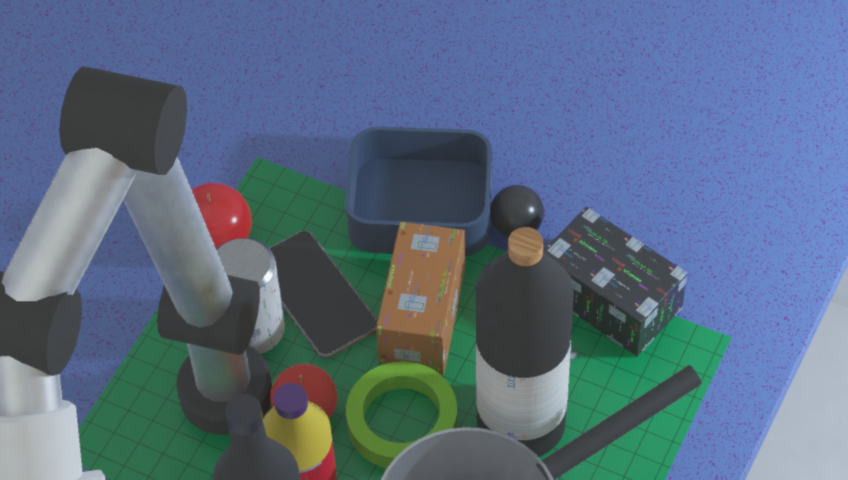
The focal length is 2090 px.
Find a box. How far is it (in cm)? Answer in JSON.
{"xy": [618, 280], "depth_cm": 207.7}
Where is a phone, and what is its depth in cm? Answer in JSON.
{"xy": [320, 296], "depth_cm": 214.5}
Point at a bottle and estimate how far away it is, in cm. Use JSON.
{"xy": [302, 432], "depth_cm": 188.1}
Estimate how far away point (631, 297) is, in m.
2.06
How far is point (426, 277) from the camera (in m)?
2.08
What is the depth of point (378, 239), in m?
2.16
